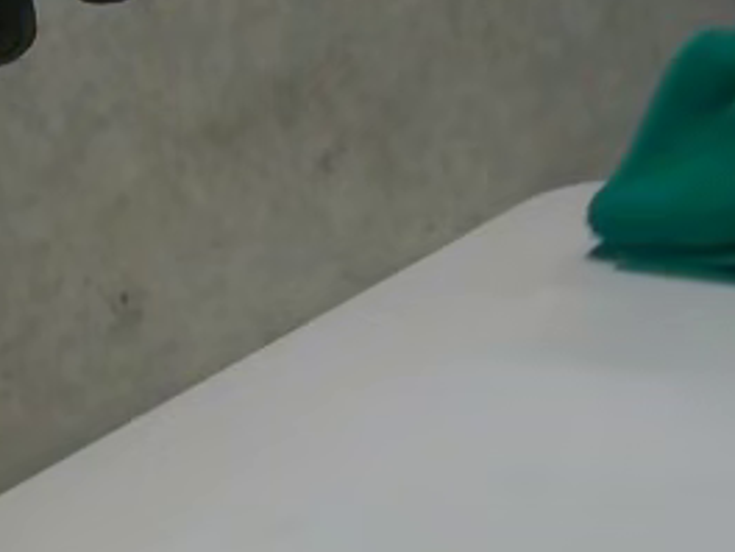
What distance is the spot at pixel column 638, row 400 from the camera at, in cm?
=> Roughly 52.7 centimeters
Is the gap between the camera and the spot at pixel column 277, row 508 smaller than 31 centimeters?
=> Nope
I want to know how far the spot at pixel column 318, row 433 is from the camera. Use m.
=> Roughly 0.610 meters
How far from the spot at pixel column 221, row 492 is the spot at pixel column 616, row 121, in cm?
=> Roughly 64.6 centimeters
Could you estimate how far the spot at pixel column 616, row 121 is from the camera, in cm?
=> Roughly 107.3 centimeters
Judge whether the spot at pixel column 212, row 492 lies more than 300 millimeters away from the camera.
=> Yep
